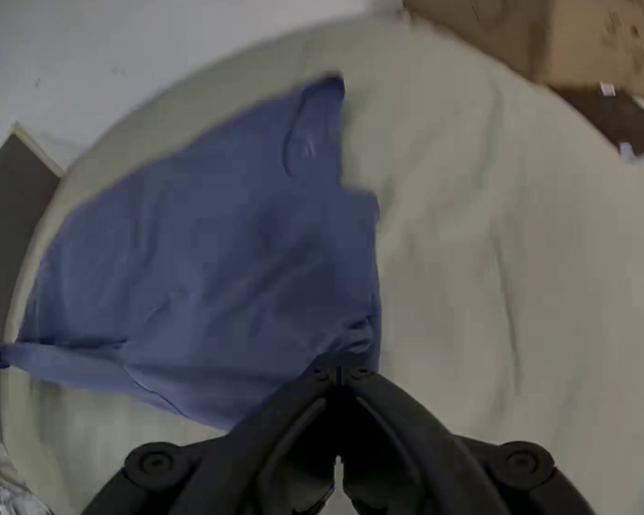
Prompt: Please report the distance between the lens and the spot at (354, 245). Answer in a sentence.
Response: The spot at (354, 245) is at a depth of 0.176 metres.

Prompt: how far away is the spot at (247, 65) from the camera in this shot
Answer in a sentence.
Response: From the lens, the spot at (247, 65) is about 0.457 metres away.

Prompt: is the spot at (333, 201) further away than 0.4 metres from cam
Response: No.

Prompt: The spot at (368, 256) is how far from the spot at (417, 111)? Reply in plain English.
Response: Straight-line distance, the spot at (417, 111) to the spot at (368, 256): 0.177 metres.

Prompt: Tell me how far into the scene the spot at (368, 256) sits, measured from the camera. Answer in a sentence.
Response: The depth of the spot at (368, 256) is 0.170 metres.

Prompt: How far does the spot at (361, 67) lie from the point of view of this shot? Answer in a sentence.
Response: The camera sees the spot at (361, 67) at a depth of 0.311 metres.

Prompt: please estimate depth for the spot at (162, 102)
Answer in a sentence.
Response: From the viewpoint of this photo, the spot at (162, 102) is 0.534 metres away.

